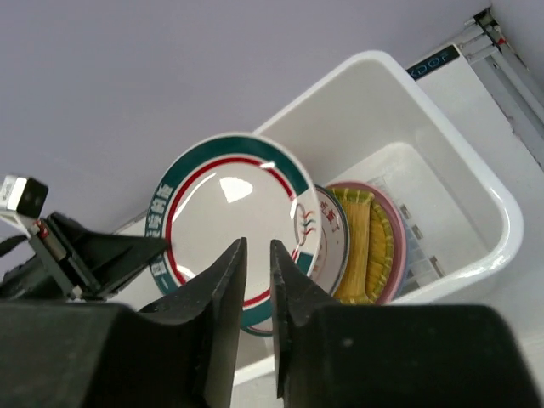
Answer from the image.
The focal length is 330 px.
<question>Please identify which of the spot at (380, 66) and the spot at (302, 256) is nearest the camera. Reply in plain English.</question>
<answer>When the spot at (380, 66) and the spot at (302, 256) are compared by distance to the camera, the closer is the spot at (302, 256).</answer>
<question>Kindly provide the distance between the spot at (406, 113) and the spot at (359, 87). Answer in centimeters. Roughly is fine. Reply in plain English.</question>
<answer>In the real scene, the spot at (406, 113) and the spot at (359, 87) are separated by 6 cm, point to point.</answer>
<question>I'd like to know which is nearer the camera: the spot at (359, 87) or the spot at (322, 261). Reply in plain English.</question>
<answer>Of the spot at (359, 87) and the spot at (322, 261), the camera is closer to the spot at (322, 261).</answer>
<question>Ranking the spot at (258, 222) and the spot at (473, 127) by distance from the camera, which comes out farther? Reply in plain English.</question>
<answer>When the spot at (258, 222) and the spot at (473, 127) are compared by camera distance, the farther is the spot at (473, 127).</answer>
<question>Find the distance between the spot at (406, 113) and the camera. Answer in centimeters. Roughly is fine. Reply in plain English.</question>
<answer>By my estimate, the spot at (406, 113) is 38 cm from the camera.</answer>
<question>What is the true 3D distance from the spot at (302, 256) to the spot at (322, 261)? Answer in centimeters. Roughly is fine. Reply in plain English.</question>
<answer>Straight-line distance, the spot at (302, 256) to the spot at (322, 261): 3 cm.</answer>
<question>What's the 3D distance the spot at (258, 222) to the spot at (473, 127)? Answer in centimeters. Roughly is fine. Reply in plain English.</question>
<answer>The actual distance between the spot at (258, 222) and the spot at (473, 127) is close to 31 cm.</answer>
